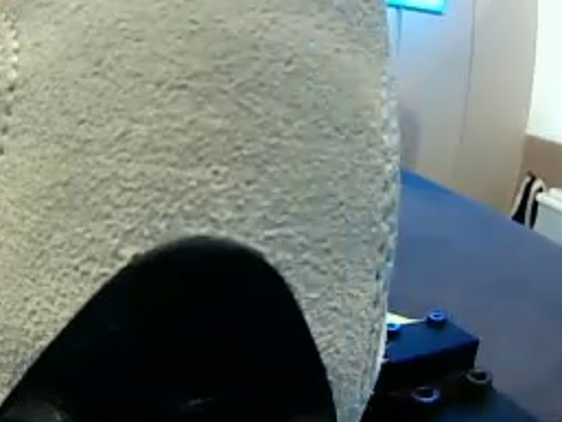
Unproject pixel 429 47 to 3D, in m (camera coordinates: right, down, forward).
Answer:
(0.835, -0.808, 2.281)

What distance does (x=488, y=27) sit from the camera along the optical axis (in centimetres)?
246.9

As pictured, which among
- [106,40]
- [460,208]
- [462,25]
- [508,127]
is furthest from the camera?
[508,127]

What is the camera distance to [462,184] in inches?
106.33

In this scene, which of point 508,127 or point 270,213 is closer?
point 270,213

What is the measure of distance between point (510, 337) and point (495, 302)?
35mm

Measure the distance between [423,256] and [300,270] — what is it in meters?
0.23

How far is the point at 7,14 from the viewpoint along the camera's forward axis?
4.9 centimetres

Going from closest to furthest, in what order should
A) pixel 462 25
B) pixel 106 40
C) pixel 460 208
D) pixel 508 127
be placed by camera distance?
1. pixel 106 40
2. pixel 460 208
3. pixel 462 25
4. pixel 508 127

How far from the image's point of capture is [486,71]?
254.4cm

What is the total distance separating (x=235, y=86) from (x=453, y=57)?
2.65 metres

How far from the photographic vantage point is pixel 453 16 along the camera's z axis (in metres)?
2.31

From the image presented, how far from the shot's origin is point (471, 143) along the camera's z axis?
2635mm

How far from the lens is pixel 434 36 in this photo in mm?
2275

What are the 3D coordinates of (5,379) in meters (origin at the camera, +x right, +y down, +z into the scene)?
(-0.033, 0.024, 0.049)

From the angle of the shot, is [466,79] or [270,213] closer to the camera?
[270,213]

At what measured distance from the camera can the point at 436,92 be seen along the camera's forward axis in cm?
238.7

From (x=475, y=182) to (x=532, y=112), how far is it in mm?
804

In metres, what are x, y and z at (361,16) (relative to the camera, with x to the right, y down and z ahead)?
(0.013, -0.026, 0.060)

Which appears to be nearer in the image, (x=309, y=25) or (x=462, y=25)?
(x=309, y=25)

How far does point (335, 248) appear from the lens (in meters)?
0.06
